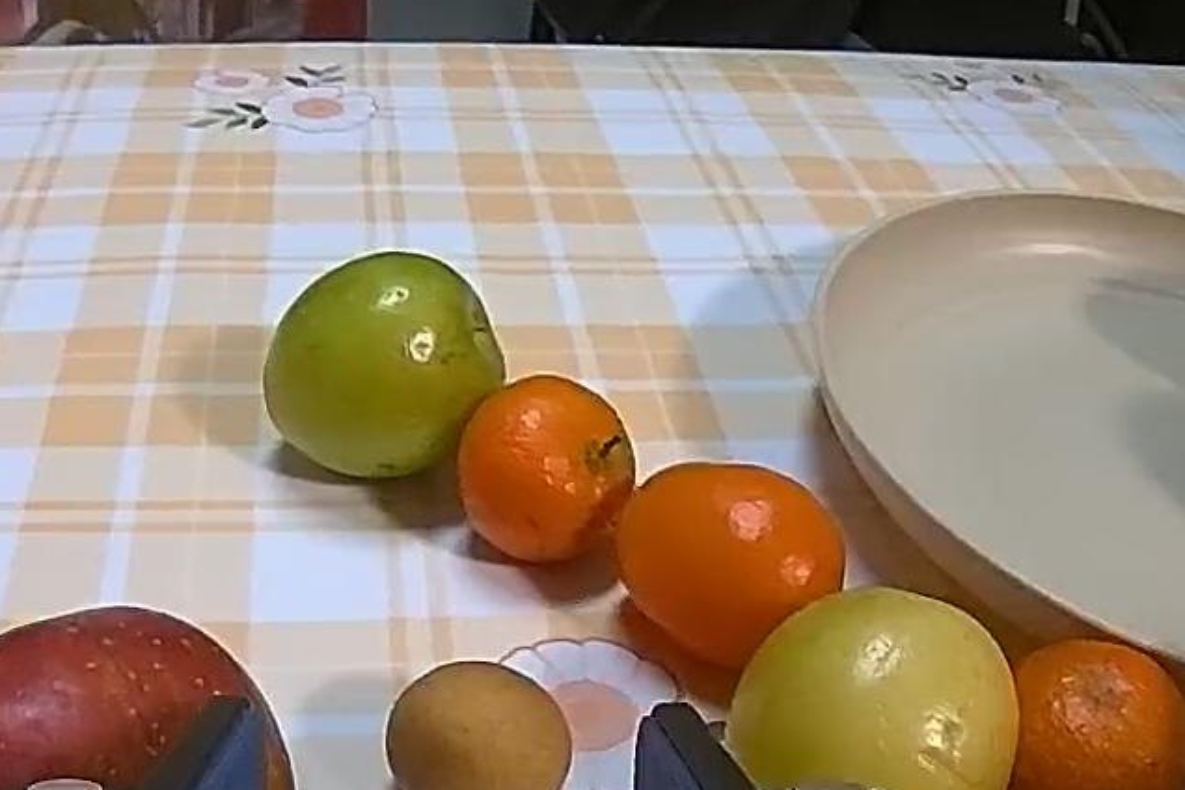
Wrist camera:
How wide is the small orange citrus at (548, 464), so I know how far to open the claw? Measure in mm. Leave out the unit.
33

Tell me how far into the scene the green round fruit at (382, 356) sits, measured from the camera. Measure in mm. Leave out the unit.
270

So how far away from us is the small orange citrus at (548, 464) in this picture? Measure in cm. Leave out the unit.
25.7

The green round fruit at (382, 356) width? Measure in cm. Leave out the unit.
4.2

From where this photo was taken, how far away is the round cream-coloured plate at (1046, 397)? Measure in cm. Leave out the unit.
31.4

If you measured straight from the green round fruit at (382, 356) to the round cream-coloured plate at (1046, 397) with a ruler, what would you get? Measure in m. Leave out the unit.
0.164

